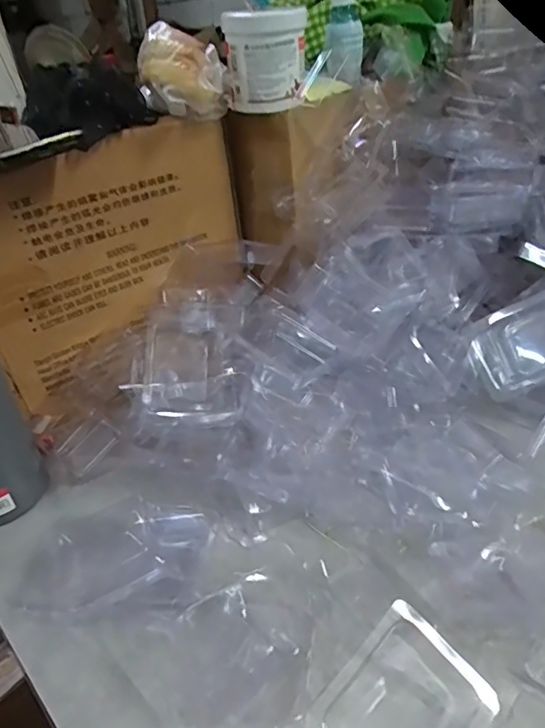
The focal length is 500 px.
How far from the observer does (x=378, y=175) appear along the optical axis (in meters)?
0.461

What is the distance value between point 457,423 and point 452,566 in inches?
5.09

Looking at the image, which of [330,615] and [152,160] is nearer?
[330,615]

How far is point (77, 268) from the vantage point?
19.15 inches

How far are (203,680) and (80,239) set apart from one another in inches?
15.14

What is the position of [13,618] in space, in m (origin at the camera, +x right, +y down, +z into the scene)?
(-0.195, 0.190, 0.376)

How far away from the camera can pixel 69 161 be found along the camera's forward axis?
0.450 meters

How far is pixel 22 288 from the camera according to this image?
463 millimetres

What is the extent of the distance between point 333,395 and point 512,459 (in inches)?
6.52

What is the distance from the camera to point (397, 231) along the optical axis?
499 mm

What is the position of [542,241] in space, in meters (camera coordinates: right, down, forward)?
(0.309, -0.140, 0.574)

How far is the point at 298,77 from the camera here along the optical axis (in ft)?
1.585

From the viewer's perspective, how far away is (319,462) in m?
0.437

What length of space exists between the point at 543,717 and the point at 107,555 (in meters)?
0.314

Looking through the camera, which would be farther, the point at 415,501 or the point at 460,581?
the point at 415,501

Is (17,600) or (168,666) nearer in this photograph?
(168,666)

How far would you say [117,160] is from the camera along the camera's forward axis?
1.530 ft

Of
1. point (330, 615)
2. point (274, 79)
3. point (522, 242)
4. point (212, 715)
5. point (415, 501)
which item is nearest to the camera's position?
point (212, 715)

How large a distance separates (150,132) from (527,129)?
394mm

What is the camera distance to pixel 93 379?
0.547m

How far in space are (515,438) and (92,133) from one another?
18.28 inches

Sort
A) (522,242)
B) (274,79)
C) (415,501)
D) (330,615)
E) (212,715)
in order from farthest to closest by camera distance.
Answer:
(522,242) → (274,79) → (415,501) → (330,615) → (212,715)

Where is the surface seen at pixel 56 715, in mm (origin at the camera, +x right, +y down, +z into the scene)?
(-137, 223, 318)
